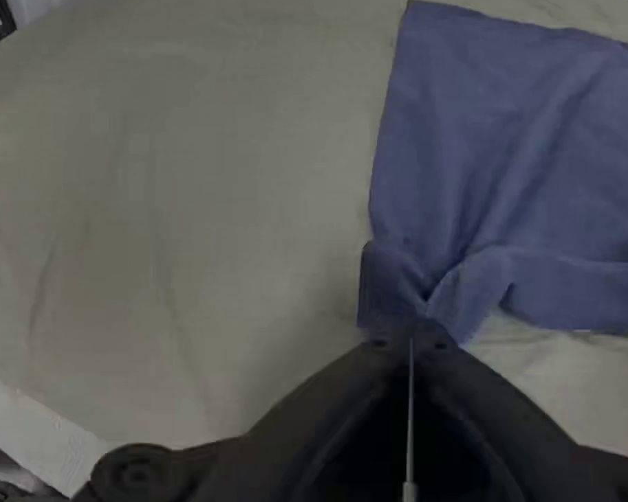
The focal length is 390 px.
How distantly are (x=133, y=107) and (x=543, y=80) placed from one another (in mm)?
440

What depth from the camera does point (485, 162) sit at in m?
0.285

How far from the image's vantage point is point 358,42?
406 mm

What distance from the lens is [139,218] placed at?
0.274 meters

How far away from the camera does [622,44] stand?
40.1 centimetres

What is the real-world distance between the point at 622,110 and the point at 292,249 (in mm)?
381

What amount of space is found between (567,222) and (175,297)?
10.76 inches

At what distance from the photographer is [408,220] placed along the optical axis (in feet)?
0.842

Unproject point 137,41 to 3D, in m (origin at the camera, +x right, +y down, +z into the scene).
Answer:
(-0.247, -0.251, 0.436)

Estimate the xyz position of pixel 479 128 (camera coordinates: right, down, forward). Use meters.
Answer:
(0.143, -0.105, 0.307)

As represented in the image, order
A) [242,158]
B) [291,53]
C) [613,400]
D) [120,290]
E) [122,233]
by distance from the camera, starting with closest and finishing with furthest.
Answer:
[613,400]
[120,290]
[122,233]
[242,158]
[291,53]

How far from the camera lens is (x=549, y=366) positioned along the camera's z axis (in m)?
0.189

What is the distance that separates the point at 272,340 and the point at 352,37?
363 millimetres

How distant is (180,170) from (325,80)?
6.65 inches

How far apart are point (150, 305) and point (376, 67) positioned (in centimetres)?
31.0

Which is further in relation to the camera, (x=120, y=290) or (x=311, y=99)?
(x=311, y=99)

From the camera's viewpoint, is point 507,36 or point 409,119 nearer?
point 409,119

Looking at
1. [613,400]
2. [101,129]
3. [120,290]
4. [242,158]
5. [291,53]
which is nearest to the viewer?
[613,400]

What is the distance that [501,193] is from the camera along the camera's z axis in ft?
0.862

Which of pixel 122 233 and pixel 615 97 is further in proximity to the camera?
pixel 615 97

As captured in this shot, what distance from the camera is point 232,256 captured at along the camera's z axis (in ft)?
0.828

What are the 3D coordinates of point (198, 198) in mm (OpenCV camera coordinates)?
(-86, -35, 282)

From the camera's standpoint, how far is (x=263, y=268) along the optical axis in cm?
24.7
